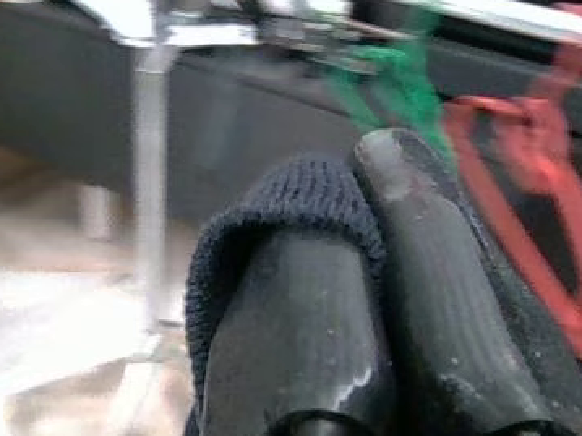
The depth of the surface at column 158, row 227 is 82 cm.
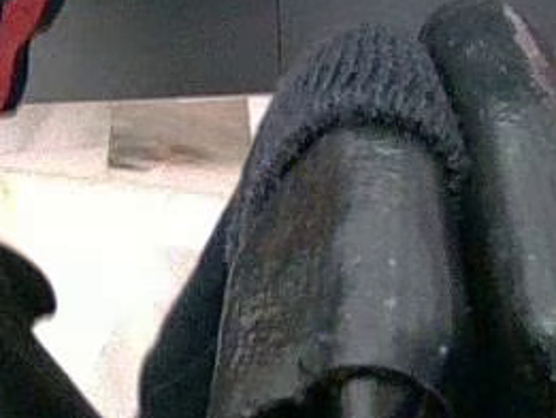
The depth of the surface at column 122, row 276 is 94 cm.
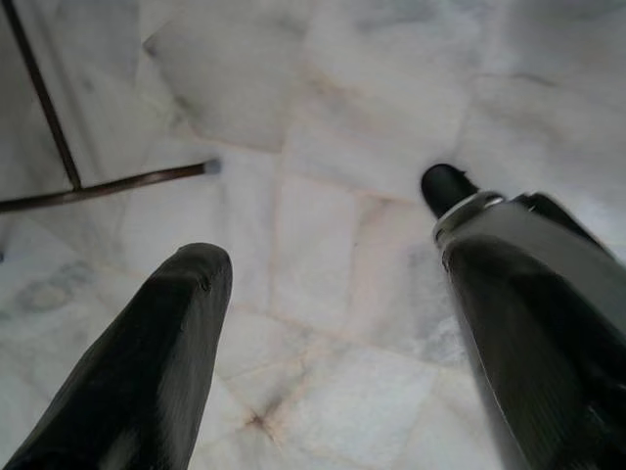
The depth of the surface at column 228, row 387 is 75 cm.
